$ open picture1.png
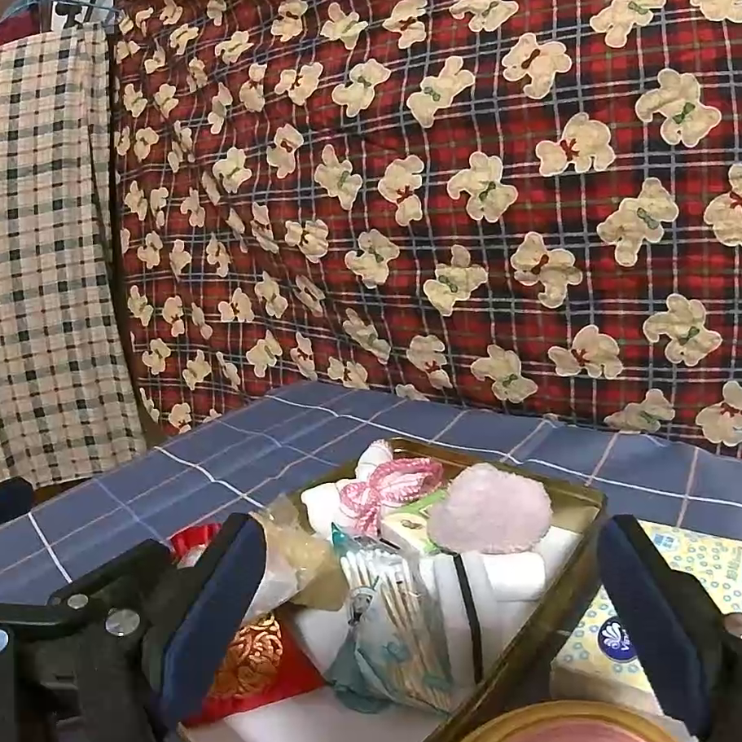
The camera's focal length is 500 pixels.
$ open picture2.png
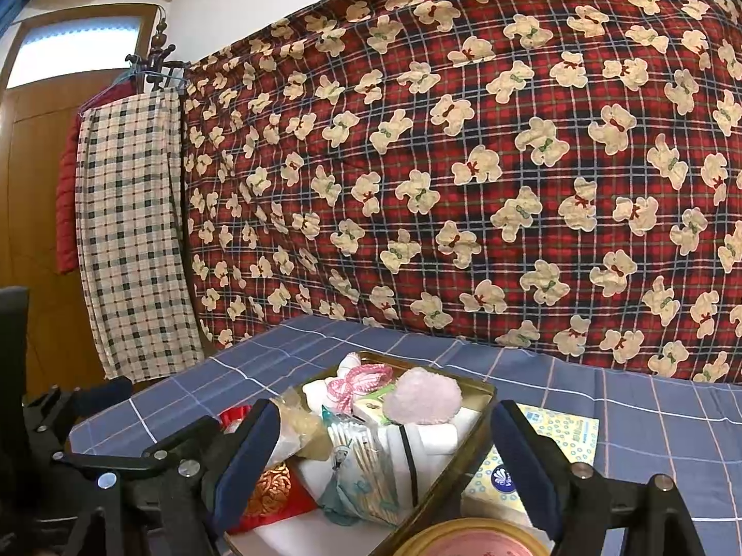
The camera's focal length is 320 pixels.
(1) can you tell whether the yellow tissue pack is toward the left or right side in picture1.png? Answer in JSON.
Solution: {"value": "right"}
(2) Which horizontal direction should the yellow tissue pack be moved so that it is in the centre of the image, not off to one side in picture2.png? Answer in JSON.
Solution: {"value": "left"}
